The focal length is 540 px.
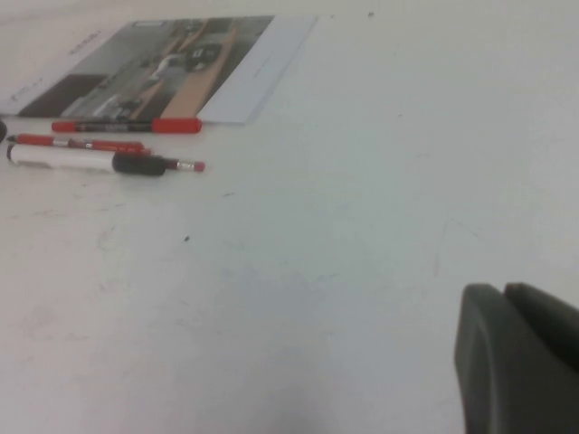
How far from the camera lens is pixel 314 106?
0.454 m

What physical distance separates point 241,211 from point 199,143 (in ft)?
0.333

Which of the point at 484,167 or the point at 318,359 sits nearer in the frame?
the point at 318,359

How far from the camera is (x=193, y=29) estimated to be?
62.8 centimetres

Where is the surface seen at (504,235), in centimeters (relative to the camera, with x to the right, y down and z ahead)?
(12.5, 0.7, 30.9)

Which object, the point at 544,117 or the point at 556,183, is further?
the point at 544,117

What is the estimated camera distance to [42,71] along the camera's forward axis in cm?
61.1

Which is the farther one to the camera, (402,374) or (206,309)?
(206,309)

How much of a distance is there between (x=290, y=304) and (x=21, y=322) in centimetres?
16.1

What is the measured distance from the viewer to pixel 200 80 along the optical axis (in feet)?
1.722

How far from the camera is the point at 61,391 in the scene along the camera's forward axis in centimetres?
28.3

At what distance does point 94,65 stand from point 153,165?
0.253 m

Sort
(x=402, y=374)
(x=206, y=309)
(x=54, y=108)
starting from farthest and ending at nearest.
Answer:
(x=54, y=108)
(x=206, y=309)
(x=402, y=374)

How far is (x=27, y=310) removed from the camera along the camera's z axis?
1.088ft

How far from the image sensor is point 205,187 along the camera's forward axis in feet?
1.294

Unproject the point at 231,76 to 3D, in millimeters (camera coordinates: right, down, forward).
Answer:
(-49, -140, 521)

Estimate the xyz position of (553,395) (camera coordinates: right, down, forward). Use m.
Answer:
(0.036, 0.023, 0.072)

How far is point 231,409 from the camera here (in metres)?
0.258

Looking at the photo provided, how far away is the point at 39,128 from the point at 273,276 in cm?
31.5

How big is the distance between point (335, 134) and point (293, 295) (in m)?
0.160

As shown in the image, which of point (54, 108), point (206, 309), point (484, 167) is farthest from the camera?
point (54, 108)

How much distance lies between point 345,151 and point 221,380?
0.196m

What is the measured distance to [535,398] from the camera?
0.236 ft
